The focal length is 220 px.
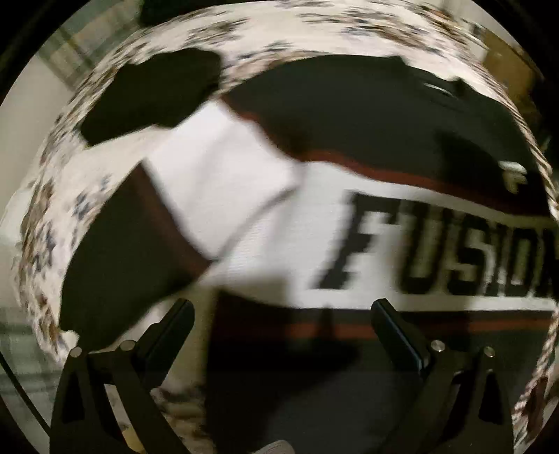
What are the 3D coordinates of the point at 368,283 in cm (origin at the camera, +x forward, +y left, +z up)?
(16.4, -7.2, -3.8)

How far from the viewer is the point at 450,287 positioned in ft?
0.486

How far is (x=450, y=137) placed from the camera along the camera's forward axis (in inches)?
7.36

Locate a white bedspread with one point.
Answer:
[80, 195]

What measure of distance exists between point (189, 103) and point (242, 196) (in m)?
0.183

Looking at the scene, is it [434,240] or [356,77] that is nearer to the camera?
[434,240]

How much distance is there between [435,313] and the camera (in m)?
0.146

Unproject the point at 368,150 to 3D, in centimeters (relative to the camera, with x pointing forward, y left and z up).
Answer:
(19.5, -8.9, 8.7)

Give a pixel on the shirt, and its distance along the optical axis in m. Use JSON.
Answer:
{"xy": [265, 223], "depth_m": 0.190}

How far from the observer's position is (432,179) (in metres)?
0.177

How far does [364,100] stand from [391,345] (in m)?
0.256

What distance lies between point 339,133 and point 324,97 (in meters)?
0.059

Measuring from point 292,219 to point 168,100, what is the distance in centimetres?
27.3

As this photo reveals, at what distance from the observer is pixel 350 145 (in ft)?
0.651

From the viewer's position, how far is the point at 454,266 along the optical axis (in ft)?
0.499

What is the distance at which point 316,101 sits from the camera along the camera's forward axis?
0.708 ft

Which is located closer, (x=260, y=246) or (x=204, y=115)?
(x=260, y=246)

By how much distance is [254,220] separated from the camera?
19.1 centimetres
